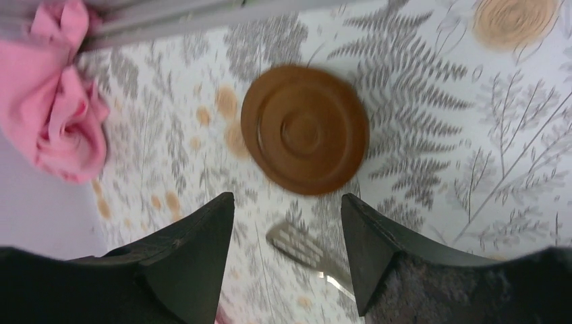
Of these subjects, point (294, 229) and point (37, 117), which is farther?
point (37, 117)

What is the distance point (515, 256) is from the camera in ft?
0.68

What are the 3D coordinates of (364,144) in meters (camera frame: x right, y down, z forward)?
(0.058, -0.016, 0.224)

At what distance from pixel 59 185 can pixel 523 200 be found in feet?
2.08

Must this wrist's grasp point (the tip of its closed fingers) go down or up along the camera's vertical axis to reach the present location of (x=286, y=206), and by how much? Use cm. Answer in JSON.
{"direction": "down", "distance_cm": 2.3}

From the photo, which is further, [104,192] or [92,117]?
[104,192]

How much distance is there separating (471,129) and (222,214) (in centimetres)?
17.7

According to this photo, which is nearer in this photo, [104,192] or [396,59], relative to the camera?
[396,59]

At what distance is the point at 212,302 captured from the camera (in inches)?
4.33

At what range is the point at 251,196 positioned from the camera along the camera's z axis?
1.049 ft

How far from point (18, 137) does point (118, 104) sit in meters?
0.15

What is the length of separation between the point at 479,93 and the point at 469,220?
0.09 meters

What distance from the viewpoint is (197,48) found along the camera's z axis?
30.2 cm

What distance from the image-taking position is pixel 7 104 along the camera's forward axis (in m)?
0.38

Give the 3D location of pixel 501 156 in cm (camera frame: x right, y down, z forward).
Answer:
(14.3, -0.6, 19.4)

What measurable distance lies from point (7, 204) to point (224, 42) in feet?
1.45

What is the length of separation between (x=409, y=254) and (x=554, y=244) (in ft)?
0.63

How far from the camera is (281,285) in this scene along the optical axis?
334 mm

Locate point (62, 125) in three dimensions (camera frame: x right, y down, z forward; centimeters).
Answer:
(-28.5, -5.1, 36.4)

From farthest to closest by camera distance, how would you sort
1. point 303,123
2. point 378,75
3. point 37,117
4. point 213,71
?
point 37,117 > point 213,71 > point 303,123 > point 378,75

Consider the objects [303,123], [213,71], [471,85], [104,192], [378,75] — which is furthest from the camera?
[104,192]

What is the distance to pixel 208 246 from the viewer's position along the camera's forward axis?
0.10 meters

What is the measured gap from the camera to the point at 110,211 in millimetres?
498

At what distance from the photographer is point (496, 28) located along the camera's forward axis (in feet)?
0.58

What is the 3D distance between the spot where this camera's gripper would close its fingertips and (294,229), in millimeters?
160

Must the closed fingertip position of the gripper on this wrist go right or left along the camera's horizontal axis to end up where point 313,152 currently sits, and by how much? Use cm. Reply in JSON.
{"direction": "right", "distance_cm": 2.2}

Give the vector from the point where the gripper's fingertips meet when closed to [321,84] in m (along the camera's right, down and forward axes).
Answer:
(0.026, -0.082, 0.080)
